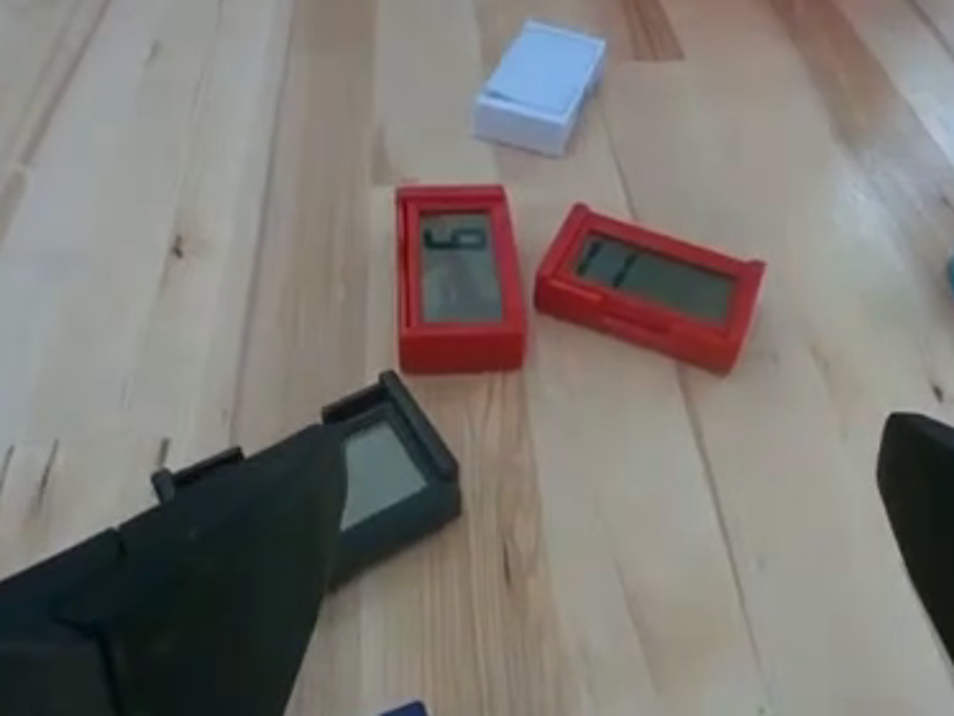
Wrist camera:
Prompt: One person says the white block at (540,85) is left of the black display block at (395,469) in the camera view; another says right. Which word did the mistaken person use: left or right?
1: left 2: right
Response: 1

Prompt: Seen from the camera, is the motion right or left when the hand shifts sideways from where the white block at (540,85) is to where the black display block at (395,469) is?
1: left 2: right
Response: 1

Prompt: If the camera fired its flash, would the white block at (540,85) catch less of that light than the black display block at (395,469)?
1: no 2: yes
Response: 2

